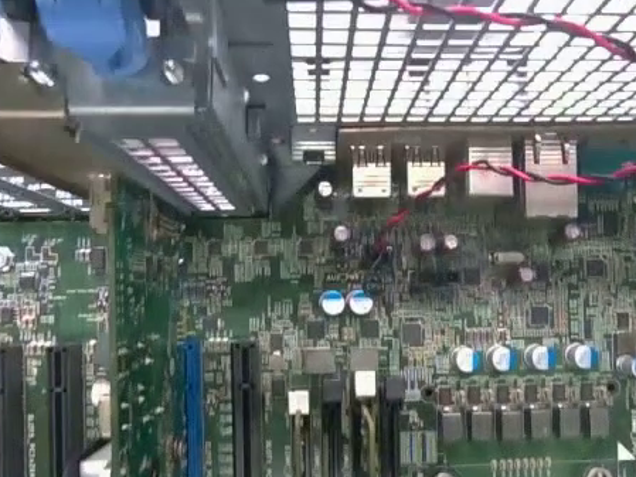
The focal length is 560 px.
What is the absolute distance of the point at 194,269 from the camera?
0.197 meters

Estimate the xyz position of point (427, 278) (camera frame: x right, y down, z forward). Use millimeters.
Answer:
(38, 14, 194)

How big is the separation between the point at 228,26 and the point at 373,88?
0.141ft

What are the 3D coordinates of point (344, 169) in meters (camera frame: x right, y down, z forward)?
(0.009, -0.022, 0.187)

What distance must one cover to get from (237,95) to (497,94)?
0.066 meters

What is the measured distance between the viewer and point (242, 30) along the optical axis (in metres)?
0.106

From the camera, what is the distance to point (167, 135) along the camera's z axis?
10.2cm

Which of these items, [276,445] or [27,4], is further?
[276,445]

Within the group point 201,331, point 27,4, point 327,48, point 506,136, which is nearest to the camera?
point 27,4

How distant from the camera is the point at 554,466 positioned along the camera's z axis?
0.188m

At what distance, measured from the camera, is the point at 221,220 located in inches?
7.83

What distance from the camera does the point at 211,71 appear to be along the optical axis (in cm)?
9.4

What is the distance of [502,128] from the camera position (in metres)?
0.166

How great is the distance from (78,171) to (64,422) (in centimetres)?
10.1

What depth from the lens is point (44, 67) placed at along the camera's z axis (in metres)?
0.089

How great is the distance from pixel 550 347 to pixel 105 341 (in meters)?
0.153

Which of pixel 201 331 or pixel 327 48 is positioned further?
pixel 201 331

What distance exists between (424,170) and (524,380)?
82 mm

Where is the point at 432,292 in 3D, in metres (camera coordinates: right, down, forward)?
(0.040, 0.019, 0.196)

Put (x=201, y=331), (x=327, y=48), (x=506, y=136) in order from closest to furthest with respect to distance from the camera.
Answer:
1. (x=327, y=48)
2. (x=506, y=136)
3. (x=201, y=331)

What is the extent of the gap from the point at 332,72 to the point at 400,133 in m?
0.045

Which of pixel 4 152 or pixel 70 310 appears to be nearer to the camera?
pixel 4 152

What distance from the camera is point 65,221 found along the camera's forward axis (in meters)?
0.198
